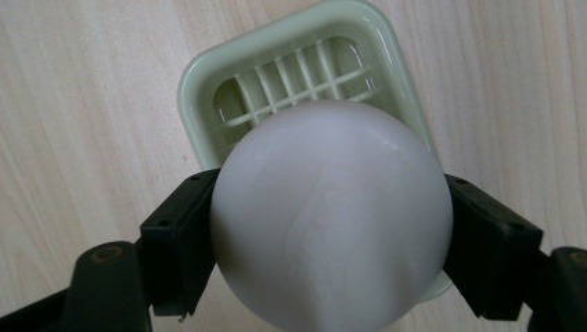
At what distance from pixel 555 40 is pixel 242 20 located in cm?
14.2

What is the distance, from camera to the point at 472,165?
0.474 ft

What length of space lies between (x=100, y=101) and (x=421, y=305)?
0.634 ft

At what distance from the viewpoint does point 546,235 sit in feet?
0.485

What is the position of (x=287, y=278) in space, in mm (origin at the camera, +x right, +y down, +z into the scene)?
(-1, 27, 72)

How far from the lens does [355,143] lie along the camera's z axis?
68 mm

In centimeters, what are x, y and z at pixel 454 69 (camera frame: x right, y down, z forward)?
(7.5, -4.4, 13.8)

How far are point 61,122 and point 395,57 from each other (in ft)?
0.524

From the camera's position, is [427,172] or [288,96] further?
[288,96]

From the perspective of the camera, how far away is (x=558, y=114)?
139 mm

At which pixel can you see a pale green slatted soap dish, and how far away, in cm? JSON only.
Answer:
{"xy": [208, 76], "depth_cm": 11.2}

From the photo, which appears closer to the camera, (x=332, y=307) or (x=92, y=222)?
(x=332, y=307)

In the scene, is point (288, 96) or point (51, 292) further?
point (51, 292)

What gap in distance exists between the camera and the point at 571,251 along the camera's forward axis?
0.205ft

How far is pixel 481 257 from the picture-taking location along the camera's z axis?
70 mm

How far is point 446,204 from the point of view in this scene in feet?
0.245

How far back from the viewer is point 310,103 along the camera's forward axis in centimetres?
7.4

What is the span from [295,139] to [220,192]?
0.076ft
